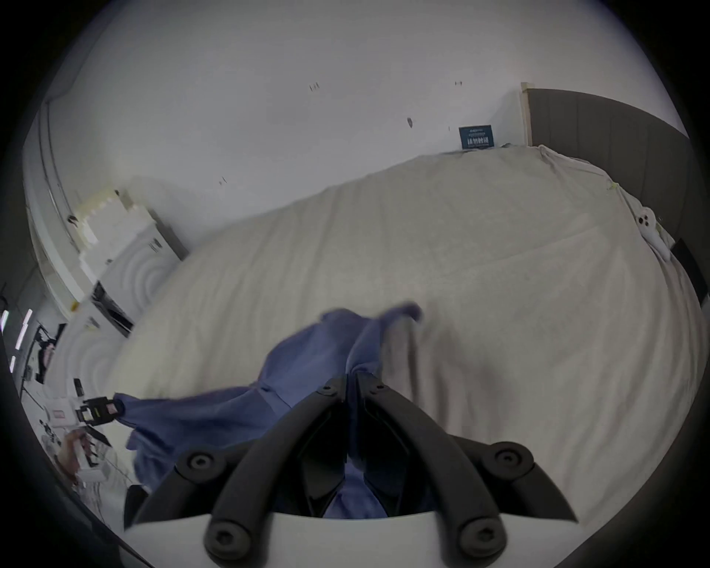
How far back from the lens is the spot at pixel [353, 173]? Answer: It's about 90.5 centimetres away.
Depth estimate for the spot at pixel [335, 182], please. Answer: 93.9 centimetres.
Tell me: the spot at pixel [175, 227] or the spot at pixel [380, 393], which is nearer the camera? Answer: The spot at pixel [380, 393] is the nearer one.
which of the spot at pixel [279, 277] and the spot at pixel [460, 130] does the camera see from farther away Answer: That's the spot at pixel [460, 130].
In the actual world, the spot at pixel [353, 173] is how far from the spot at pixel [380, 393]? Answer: Just about 100.1 centimetres.
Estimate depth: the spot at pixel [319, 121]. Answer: It's roughly 73.4 centimetres from the lens.
